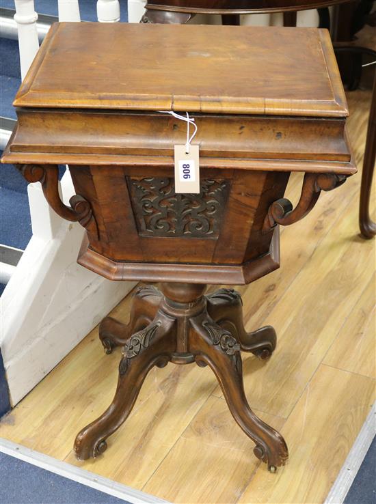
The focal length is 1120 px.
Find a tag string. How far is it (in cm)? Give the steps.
Location: (188, 123)
Endpoints: (171, 110), (193, 138)
Apparent size = √((193 − 171)² + (138 − 110)²) = 36 px
Physical size ≈ 5.1 cm
Distance = focal length × physical size ÷ apparent size = 1120 × 5.1 ÷ 36 = 158.7 cm
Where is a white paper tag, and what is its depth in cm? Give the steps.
Location: (186, 170)
Endpoints: (184, 145), (187, 193)
Apparent size = √((187 − 184)² + (193 − 145)²) = 48 px
Physical size ≈ 6.9 cm
Distance = focal length × physical size ÷ apparent size = 1120 × 6.9 ÷ 48 = 161.0 cm
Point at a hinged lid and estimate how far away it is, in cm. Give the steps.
Location: (186, 69)
Endpoints: (33, 66), (339, 77)
Apparent size = √((339 − 33)² + (77 − 66)²) = 306 px
Physical size ≈ 45.7 cm
Distance = focal length × physical size ÷ apparent size = 1120 × 45.7 ÷ 306 = 167.3 cm
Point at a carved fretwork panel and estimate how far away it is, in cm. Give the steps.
Location: (178, 208)
Endpoints: (132, 204), (223, 211)
Apparent size = √((223 − 132)² + (211 − 204)²) = 91 px
Physical size ≈ 14.1 cm
Distance = focal length × physical size ÷ apparent size = 1120 × 14.1 ÷ 91 = 173.5 cm
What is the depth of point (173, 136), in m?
1.619
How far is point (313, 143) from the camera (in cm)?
162.1
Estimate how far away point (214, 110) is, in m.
1.593
